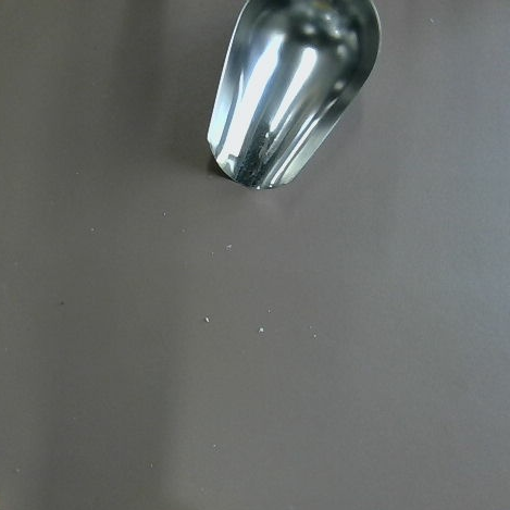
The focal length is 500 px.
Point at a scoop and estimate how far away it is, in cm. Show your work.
Position in the image: (299, 62)
Edge pixels: (223, 69), (349, 104)
Span in the image = sqrt((349 - 223)^2 + (104 - 69)^2) = 131 px
Physical span: about 8.9 cm
Distance from the camera = focal length * physical span / span in the image = 500 * 8.9 / 131 = 34.0 cm
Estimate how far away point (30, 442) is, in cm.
35.6
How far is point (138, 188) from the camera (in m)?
0.37
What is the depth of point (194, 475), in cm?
35.1
